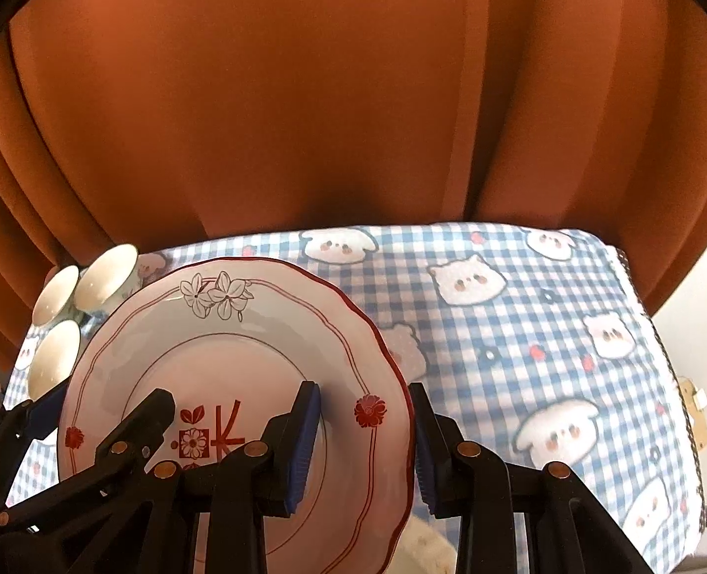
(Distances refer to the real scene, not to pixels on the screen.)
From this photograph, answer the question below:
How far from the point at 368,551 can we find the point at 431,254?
1.263 feet

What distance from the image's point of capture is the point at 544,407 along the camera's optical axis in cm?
26.2

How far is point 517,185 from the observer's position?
1.314 feet

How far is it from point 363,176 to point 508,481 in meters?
0.389

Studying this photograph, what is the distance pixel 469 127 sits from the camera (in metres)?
0.319

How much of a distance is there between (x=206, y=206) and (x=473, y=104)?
0.388 metres

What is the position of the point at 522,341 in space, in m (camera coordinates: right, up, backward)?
(0.201, -0.061, -0.319)

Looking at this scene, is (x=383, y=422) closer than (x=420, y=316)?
Yes

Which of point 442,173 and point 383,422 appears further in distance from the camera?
point 442,173

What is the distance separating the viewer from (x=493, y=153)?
377 millimetres

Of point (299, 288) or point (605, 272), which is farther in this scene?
point (605, 272)

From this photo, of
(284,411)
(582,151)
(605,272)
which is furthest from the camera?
(605,272)

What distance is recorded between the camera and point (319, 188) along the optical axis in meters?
0.407

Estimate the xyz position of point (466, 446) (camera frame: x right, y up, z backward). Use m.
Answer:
(0.031, -0.044, -0.072)

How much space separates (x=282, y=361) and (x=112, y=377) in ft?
0.322

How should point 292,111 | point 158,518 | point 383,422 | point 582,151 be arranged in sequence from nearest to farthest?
point 158,518 → point 383,422 → point 292,111 → point 582,151

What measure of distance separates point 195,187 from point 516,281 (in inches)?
18.60

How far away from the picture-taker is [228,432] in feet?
0.377

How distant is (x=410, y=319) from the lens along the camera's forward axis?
348mm

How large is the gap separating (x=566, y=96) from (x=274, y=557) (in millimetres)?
521

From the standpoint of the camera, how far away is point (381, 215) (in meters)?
0.442

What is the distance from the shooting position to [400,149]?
1.168 ft

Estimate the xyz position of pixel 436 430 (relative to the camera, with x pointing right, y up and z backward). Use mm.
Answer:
(25, -42, -81)
